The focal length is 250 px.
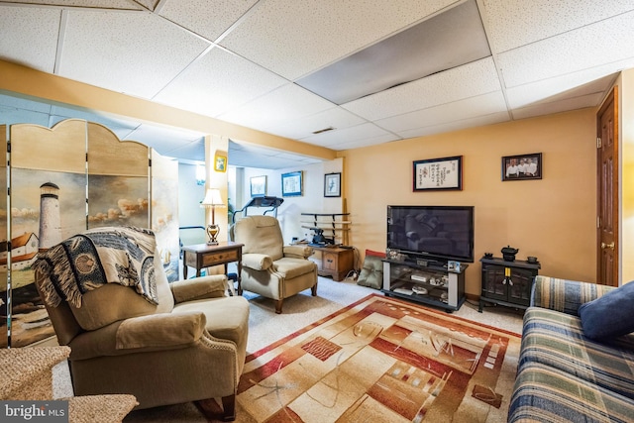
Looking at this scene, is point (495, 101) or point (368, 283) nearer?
point (495, 101)

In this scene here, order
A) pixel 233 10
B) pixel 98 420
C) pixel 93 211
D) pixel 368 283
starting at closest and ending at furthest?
pixel 98 420 < pixel 233 10 < pixel 93 211 < pixel 368 283

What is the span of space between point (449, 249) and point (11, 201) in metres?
4.11

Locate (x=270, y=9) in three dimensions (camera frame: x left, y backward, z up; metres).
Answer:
(0.24, -1.30, 1.06)

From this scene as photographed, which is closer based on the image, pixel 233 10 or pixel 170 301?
pixel 233 10

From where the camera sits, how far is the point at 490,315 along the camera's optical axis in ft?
8.95

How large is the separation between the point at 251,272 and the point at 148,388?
175 centimetres

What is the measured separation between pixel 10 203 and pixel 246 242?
1.97 m

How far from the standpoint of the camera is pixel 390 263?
3.27 metres

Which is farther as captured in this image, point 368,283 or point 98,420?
point 368,283

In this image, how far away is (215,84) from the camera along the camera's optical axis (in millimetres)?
2105

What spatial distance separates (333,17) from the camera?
4.46 ft

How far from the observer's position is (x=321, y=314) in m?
2.71

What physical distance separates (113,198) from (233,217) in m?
3.75

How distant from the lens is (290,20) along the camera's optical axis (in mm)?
1376

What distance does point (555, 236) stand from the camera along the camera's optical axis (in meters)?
2.72

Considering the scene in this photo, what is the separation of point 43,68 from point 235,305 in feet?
7.45

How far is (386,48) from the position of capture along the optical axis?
1.62 m

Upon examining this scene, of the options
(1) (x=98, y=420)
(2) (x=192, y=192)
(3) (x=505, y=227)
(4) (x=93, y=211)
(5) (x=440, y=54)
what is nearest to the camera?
(1) (x=98, y=420)

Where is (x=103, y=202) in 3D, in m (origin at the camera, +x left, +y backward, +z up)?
(1.98, -2.30, 0.08)

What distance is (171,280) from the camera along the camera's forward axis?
2.91 meters

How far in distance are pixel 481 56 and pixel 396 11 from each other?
2.65ft

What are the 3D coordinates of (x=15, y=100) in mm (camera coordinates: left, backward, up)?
(2616, -2146, 962)
